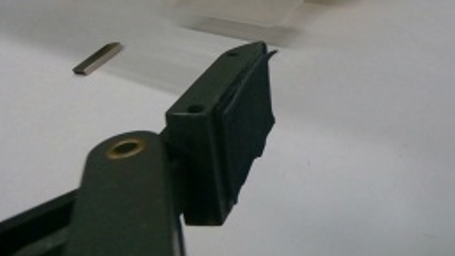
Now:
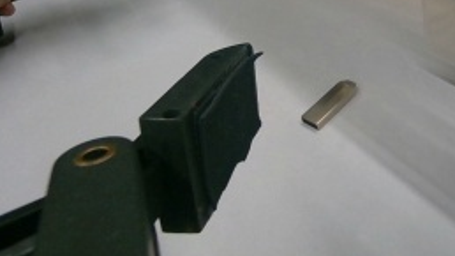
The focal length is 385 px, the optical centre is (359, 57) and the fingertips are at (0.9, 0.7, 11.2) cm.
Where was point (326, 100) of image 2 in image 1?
[95, 57]
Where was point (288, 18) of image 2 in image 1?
[74, 17]
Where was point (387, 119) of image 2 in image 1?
[141, 57]
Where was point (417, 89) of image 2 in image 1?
[168, 37]
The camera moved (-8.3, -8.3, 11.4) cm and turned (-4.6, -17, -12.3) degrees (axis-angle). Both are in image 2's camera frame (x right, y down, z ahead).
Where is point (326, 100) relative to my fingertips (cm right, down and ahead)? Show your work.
In image 1: (95, 57)
Lens distortion: small
Without the rotation = (95, 57) rotated by (4.6, 17, 12.3) degrees = (244, -10)
Disparity in y = -10 - 100 = -110 px
Pixels from centre = -10 - 57 = -67 px
Depth = (focal length * move down - pixels from centre * move ahead) / disparity = (385 * (-8.3) - (-67) * 11.4) / (-110) = (-3195.5 - (-763.8)) / (-110) = -2431.7 / (-110) = 22.1 cm
Right of the camera = (x - centre x) * depth / focal length = (326 - 359) * 22.1 / 385 = -1.9 cm
Down from the camera = (y - centre y) * depth / focal length = (100 - 57) * 22.1 / 385 = 2.5 cm
Offset = (right, down, depth) - fingertips = (-1.9, 2.5, 22.1) - (0.9, 0.7, 11.2) = (-2.8, 1.8, 10.9) cm
Would closing now pinch that exact spot? no
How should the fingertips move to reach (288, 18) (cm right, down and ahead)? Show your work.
In image 1: (74, 17)
Lens distortion: small
Without the rotation = (74, 17) rotated by (4.6, 17, 12.3) degrees = (234, -47)
Disparity in y = -47 - 18 = -65 px
Pixels from centre = -47 - 57 = -104 px
Depth = (focal length * move down - pixels from centre * move ahead) / disparity = (385 * (-8.3) - (-104) * 11.4) / (-65) = (-3195.5 - (-1185.6)) / (-65) = -2009.9 / (-65) = 30.9 cm
Right of the camera = (x - centre x) * depth / focal length = (288 - 359) * 30.9 / 385 = -5.7 cm
Down from the camera = (y - centre y) * depth / focal length = (18 - 57) * 30.9 / 385 = -3.1 cm
Offset = (right, down, depth) - fingertips = (-5.7, -3.1, 30.9) - (0.9, 0.7, 11.2) = (-6.6, -3.8, 19.7) cm
Would closing now pinch that exact spot? no
